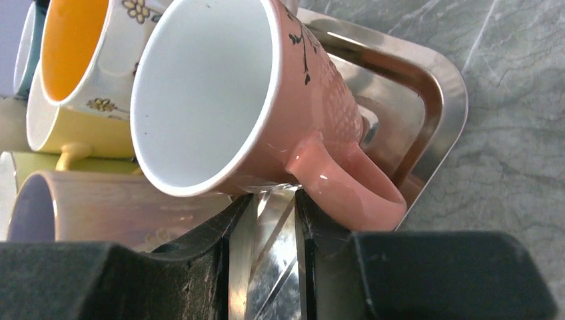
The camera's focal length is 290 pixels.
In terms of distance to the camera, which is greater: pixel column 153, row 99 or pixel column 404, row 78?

Pixel column 404, row 78 is the farther one.

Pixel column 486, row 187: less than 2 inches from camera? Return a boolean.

False

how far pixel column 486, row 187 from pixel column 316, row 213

The distance is about 3.5 inches.

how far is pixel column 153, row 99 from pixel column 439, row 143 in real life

About 5.3 inches, straight-line.

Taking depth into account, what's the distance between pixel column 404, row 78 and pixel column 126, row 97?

Around 5.7 inches, point to point.

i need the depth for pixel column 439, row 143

5.5 inches, roughly.

